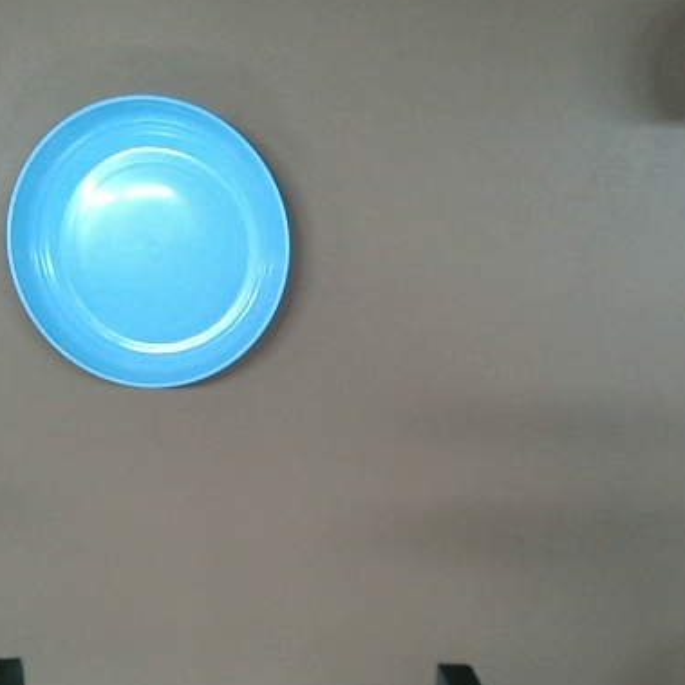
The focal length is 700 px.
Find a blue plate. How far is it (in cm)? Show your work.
Pixel: (147, 232)
Edges: (148, 96), (148, 385)
Span in the image = 385 − 96 = 289 px
Real span ≈ 20.0 cm
Depth = focal length × real span / span in the image = 700 × 20.0 / 289 = 48.4 cm
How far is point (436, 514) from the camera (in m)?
0.56
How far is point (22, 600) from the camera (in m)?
0.58
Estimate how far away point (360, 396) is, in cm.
53.4
